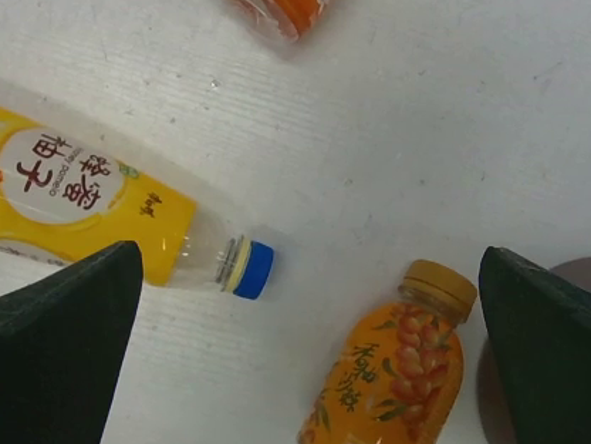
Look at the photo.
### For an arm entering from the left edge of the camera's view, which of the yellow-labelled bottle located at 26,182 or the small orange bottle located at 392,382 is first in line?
the yellow-labelled bottle

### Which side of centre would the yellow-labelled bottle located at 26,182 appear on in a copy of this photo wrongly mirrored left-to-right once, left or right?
right

